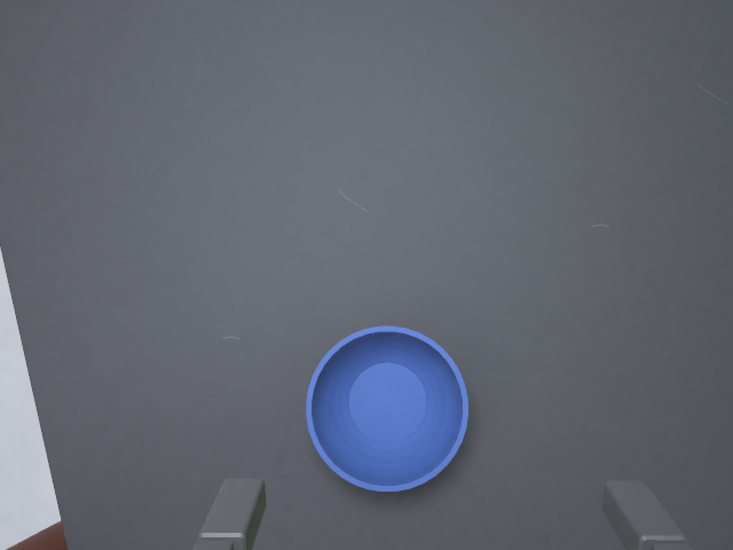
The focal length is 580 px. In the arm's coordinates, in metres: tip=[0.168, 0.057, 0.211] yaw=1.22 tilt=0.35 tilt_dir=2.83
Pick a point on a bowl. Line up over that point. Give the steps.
Bowl: at (387, 408)
Where the gripper would land: (407, 394)
Error right in the picture ≈ -0.011 m
Error up in the picture ≈ -0.008 m
Picture right, in the arm's axes = (cos(yaw), sin(yaw)) = (cos(1.22), sin(1.22)) = (0.344, 0.939)
Picture up, in the arm's axes = (-sin(yaw), cos(yaw)) = (-0.939, 0.344)
Move = error right * picture right + error up * picture up = -0.011 * (0.344, 0.939) + (-0.008) * (-0.939, 0.344) = (0.004, -0.013) m
Goal = tip + move = (0.168, 0.057) + (0.004, -0.013) = (0.172, 0.044) m
Distance to move = sqrt(0.004^2 + (-0.013)^2) = 0.014 m
Lined up to begin with (within 0.02 m)? 0.014 < 0.02, so yes
